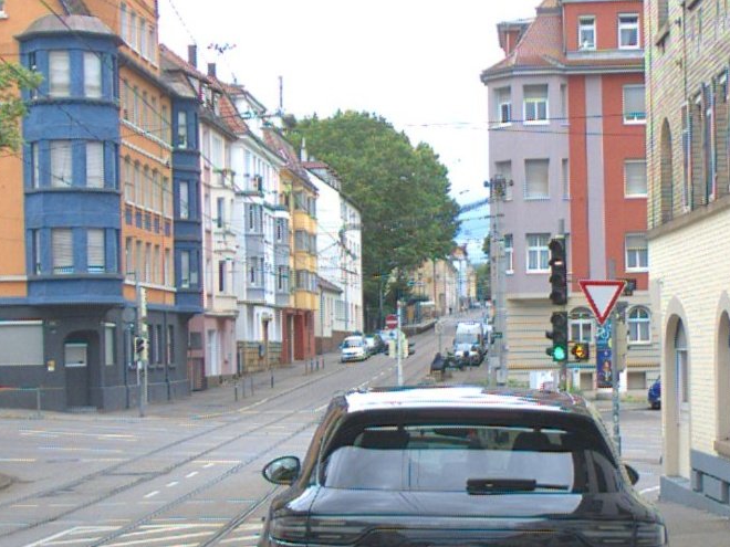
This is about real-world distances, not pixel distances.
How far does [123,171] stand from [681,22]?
5250cm

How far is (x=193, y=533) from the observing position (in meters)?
23.7

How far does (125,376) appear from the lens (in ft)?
253

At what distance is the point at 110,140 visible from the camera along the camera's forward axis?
72671mm

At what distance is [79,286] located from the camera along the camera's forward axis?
7161 centimetres

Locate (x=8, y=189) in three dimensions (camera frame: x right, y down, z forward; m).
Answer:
(-14.30, -3.16, 72.94)

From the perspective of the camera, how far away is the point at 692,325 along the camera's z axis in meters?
27.8

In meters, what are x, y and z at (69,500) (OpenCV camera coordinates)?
(-5.32, 3.90, 32.28)

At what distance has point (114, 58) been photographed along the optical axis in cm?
7334

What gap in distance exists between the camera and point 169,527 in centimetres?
2470

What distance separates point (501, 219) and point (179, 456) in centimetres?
2662

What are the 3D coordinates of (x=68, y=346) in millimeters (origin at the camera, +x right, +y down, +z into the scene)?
(-12036, 2839, 73086)

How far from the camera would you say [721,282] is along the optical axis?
83.2ft

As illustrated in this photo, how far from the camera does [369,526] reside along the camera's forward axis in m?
7.44
